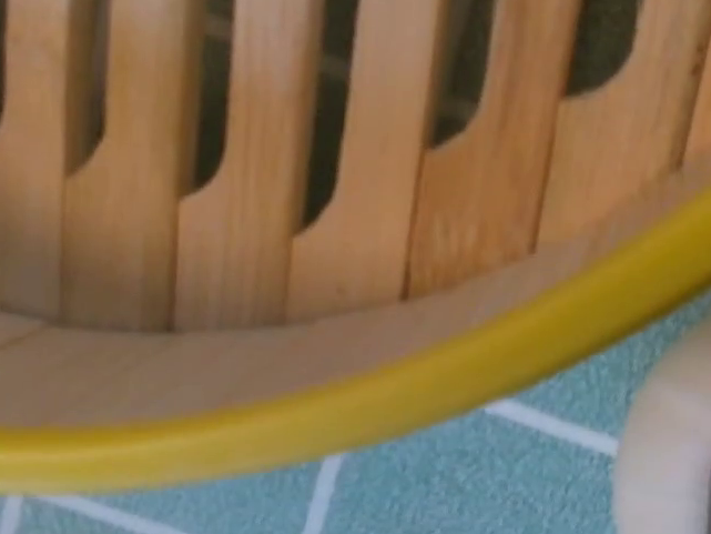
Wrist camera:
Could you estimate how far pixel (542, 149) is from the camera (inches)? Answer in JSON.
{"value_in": 4.4}

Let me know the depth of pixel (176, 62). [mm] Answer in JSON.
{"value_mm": 120}

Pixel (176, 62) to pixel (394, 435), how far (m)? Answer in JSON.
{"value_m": 0.059}

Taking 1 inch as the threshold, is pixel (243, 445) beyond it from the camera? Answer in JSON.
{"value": true}

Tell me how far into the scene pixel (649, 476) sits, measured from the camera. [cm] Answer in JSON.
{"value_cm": 11.5}

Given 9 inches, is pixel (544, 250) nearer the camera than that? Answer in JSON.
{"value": true}

